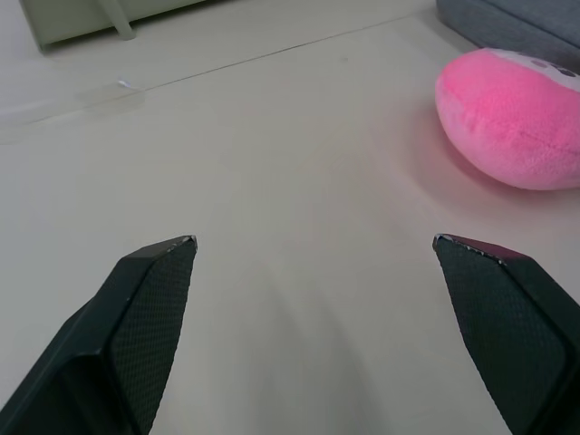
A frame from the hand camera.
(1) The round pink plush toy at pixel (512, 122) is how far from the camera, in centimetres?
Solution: It's 17.9cm away.
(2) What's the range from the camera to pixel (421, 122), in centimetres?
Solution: Roughly 23.2cm.
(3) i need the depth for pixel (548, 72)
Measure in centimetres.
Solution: About 18.4cm from the camera.
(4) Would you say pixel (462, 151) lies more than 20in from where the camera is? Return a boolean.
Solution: false
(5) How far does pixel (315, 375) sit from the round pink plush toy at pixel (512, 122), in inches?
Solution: Around 6.1in.
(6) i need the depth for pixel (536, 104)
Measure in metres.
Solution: Roughly 0.175m.
